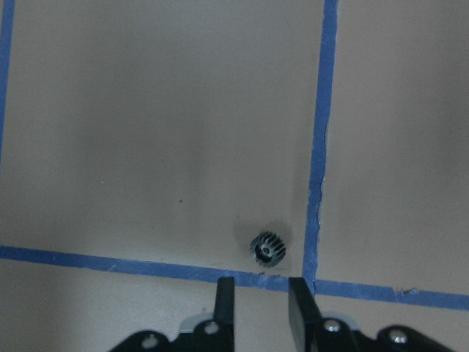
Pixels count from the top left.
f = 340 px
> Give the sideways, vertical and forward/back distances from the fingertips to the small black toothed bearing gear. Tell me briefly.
Estimate: 1.0 centimetres to the right, 0.1 centimetres up and 7.2 centimetres forward.
